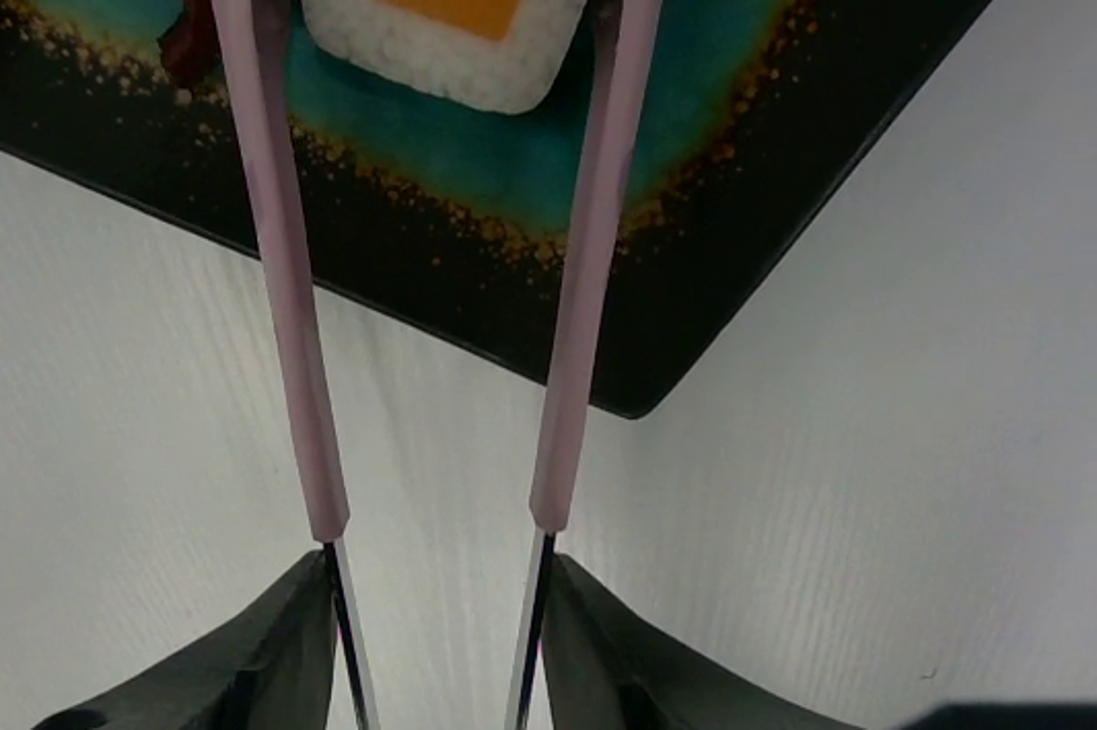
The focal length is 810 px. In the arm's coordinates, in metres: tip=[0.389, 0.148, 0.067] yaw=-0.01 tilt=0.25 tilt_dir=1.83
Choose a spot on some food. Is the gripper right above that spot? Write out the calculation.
Food: at (476, 33)
Where the gripper would land: (454, 401)
Gap right in the image ~ 0.005 m
Gap up in the image ~ 0.085 m
Image right, in the arm's axes = (cos(yaw), sin(yaw)) = (cos(-0.01), sin(-0.01)) = (1.000, -0.010)
Image up, in the arm's axes = (-sin(yaw), cos(yaw)) = (0.010, 1.000)
Move = gap right * image right + gap up * image up = 0.005 * (1.000, -0.010) + 0.085 * (0.010, 1.000) = (0.006, 0.085) m
New position = tip + move = (0.389, 0.148) + (0.006, 0.085) = (0.395, 0.233) m
Distance to move = sqrt(0.006**2 + 0.085**2) = 0.085 m
Lined up (within 0.02 m)? 0.085 >= 0.02, so no
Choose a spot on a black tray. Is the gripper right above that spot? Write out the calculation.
Black tray: at (789, 62)
Where the gripper would land: (454, 401)
Gap right in the image ~ 0.056 m
Gap up in the image ~ 0.080 m
Image right, in the arm's axes = (cos(yaw), sin(yaw)) = (cos(-0.01), sin(-0.01)) = (1.000, -0.010)
Image up, in the arm's axes = (-sin(yaw), cos(yaw)) = (0.010, 1.000)
Move = gap right * image right + gap up * image up = 0.056 * (1.000, -0.010) + 0.080 * (0.010, 1.000) = (0.057, 0.079) m
New position = tip + move = (0.389, 0.148) + (0.057, 0.079) = (0.446, 0.227) m
Distance to move = sqrt(0.057**2 + 0.079**2) = 0.097 m
Lined up (within 0.02 m)? 0.097 >= 0.02, so no
